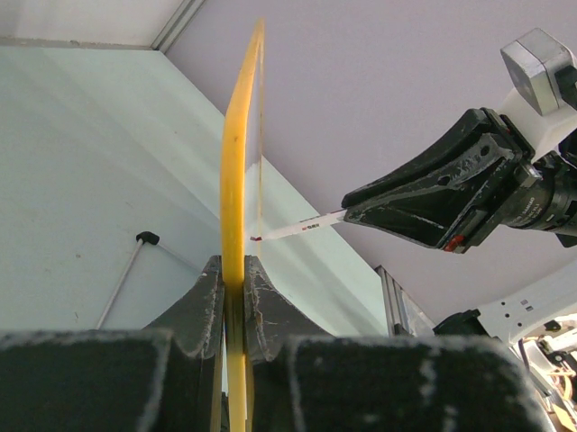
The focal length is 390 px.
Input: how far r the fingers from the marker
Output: Measured at the fingertips, my distance to the marker is 20.6 centimetres.
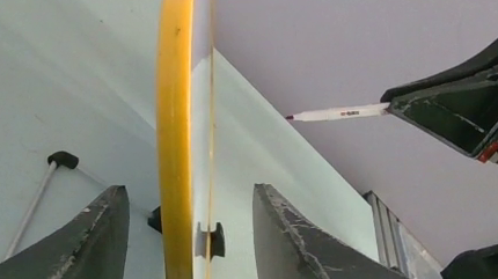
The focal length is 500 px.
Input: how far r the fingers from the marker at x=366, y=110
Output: Measured at the fingertips, my distance to the marker at x=366, y=110 is 31.7 centimetres.
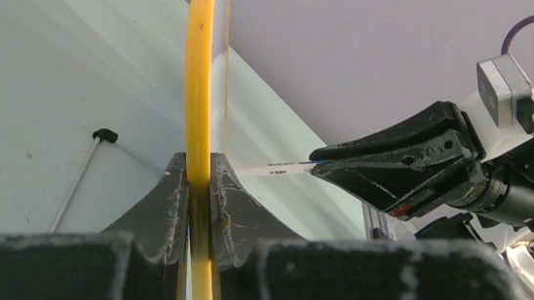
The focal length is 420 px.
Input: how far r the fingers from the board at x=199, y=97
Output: Measured at the fingertips, my distance to the board is 4.1 centimetres.
